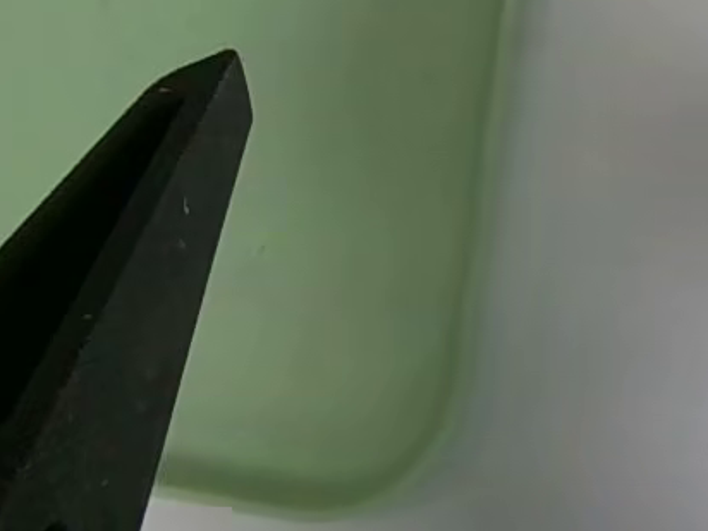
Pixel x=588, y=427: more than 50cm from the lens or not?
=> No
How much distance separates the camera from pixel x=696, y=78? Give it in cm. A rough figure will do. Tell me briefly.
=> The distance between the lens and pixel x=696, y=78 is 24cm.
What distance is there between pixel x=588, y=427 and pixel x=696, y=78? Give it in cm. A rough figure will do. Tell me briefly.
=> The distance separating pixel x=588, y=427 and pixel x=696, y=78 is roughly 8cm.
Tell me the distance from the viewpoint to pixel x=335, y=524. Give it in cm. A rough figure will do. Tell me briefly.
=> Pixel x=335, y=524 lies at roughly 27cm from the camera.
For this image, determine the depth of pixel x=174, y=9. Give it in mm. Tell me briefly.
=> The depth of pixel x=174, y=9 is 282mm.
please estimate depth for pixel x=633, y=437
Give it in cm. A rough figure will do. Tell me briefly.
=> Pixel x=633, y=437 has a depth from the camera of 24cm.
